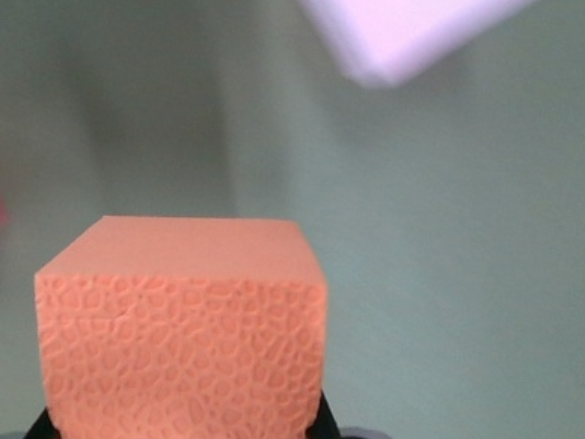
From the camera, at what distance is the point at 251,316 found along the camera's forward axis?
0.389 feet

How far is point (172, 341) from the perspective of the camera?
118 mm

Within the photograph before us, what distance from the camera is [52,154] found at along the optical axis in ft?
0.91

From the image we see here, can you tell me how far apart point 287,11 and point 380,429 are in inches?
8.50

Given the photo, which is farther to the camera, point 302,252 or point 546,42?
point 546,42

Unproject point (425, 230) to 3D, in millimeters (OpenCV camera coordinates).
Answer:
(64, 5, 295)

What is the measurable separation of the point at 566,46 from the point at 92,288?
0.26 metres

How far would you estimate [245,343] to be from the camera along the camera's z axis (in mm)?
120

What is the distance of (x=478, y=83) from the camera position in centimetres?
28.3

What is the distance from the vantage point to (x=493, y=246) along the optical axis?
29.9 centimetres

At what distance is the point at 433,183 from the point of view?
0.953 feet

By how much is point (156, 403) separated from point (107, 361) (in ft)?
0.04

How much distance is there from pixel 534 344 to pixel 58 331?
26.0 cm

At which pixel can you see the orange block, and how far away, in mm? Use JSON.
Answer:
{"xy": [181, 373], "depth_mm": 120}

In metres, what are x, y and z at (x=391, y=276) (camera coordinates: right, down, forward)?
(0.048, 0.028, 0.299)

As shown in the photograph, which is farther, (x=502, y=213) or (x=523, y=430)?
(x=523, y=430)

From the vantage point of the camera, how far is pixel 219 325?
4.66 inches

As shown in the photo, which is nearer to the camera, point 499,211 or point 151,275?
point 151,275
